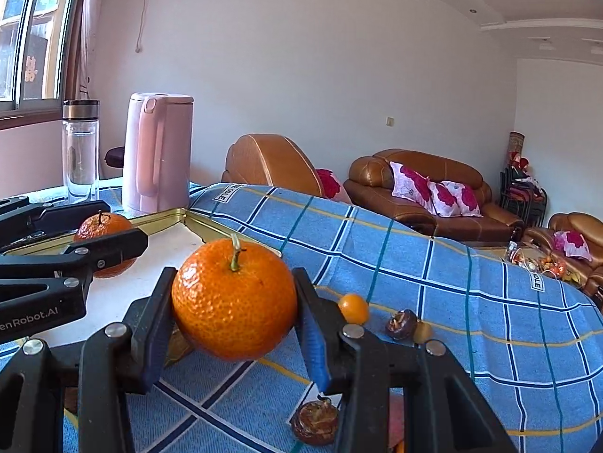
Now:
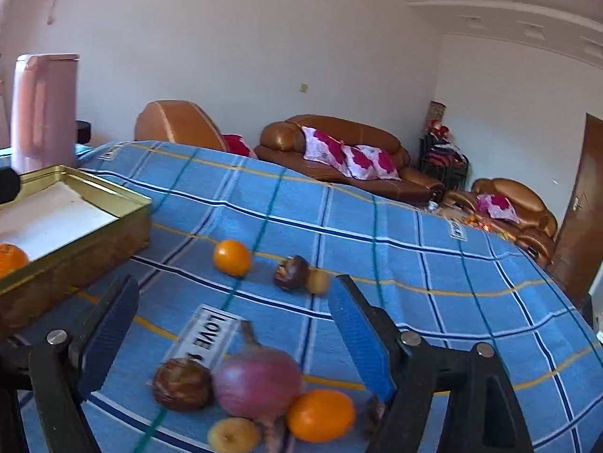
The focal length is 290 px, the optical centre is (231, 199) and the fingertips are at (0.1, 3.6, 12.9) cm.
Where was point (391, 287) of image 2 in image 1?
[478, 338]
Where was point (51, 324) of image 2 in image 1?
[190, 368]
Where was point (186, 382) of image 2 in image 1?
[324, 421]
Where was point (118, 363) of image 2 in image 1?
[259, 404]
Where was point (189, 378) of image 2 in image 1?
[327, 418]
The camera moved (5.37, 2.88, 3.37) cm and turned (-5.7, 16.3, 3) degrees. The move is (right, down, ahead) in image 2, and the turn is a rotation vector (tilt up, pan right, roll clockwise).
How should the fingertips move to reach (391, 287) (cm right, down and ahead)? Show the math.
Match in image 1: (478, 338)
Lens distortion: too large to triangulate
Estimated depth ≈ 29.1 cm
Right of the camera ≈ 18.6 cm
Down from the camera ≈ 10.2 cm
From the fingertips = (right, down, depth) − fingertips = (18.6, 10.2, 29.1) − (0.1, 3.6, 12.9) = (18.5, 6.6, 16.2) cm
Would the fingertips close on that exact spot? no
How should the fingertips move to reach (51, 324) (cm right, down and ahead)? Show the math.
Match in image 1: (190, 368)
Lens distortion: too large to triangulate
Estimated depth ≈ 18.3 cm
Right of the camera ≈ -14.5 cm
Down from the camera ≈ 10.0 cm
From the fingertips = (right, down, depth) − fingertips = (-14.5, 10.0, 18.3) − (0.1, 3.6, 12.9) = (-14.6, 6.4, 5.4) cm
Would the fingertips close on that exact spot? no
